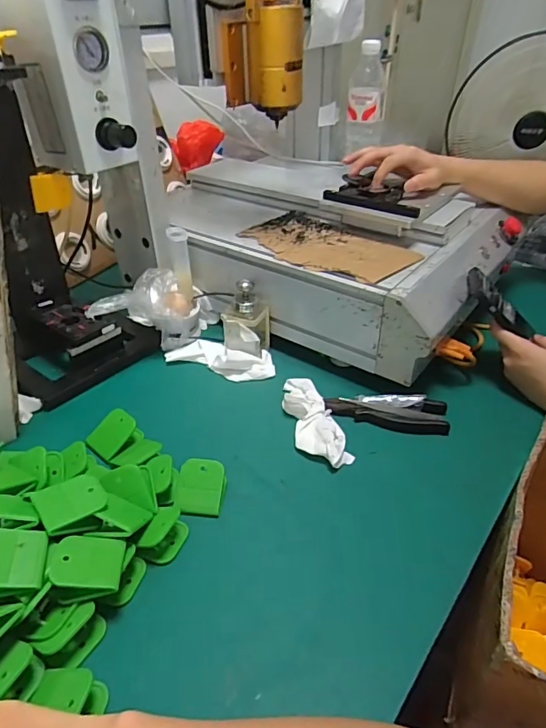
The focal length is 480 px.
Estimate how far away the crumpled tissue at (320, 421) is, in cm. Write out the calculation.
Endpoints: (285, 382), (338, 469)
True size: about 12.5 cm
Size in pixels = sqrt((338 - 285)^2 + (469 - 382)^2) = 102 px
Distance = focal length * true size / size in pixels = 480 * 12.5 / 102 = 58.8 cm
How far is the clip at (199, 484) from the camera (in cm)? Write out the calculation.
Endpoints: (199, 458), (199, 516)
True size: about 5.9 cm
Size in pixels = 516 - 458 = 58 px
Distance = focal length * true size / size in pixels = 480 * 5.9 / 58 = 48.8 cm
